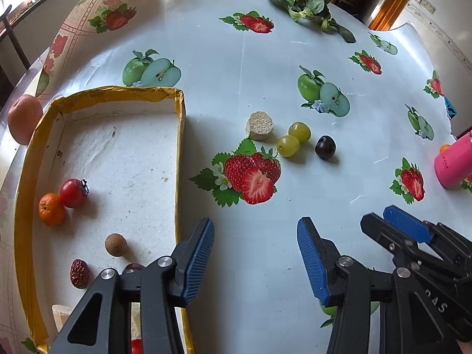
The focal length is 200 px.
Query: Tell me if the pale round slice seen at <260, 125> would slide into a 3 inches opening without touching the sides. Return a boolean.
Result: true
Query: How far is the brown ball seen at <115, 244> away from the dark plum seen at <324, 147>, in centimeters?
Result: It comes to 23.7 centimeters.
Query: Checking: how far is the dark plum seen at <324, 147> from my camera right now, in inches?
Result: Around 8.9 inches.
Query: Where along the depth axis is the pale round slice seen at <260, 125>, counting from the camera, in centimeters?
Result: Around 22.3 centimeters.
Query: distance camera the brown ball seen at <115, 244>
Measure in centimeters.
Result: I'd estimate 13.7 centimeters.
